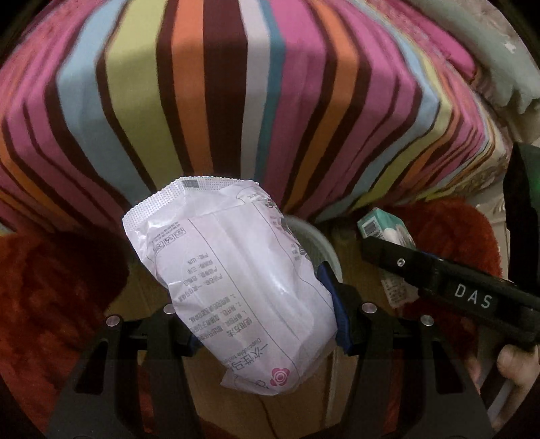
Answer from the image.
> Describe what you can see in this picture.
A black gripper is by a crumpled pale pink and white item, with striped fabric above, reddish fabric at the sides and part of a hand at the lower right.
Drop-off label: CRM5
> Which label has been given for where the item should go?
The item should go to the place labelled CRM5.
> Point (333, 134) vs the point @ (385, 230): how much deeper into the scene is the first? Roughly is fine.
About 0.03 metres.
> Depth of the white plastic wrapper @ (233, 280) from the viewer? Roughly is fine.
About 0.08 metres.
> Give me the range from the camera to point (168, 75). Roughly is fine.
About 0.08 metres.
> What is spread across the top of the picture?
Multicoloured striped fabric
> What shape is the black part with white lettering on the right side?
Long and cylindrical
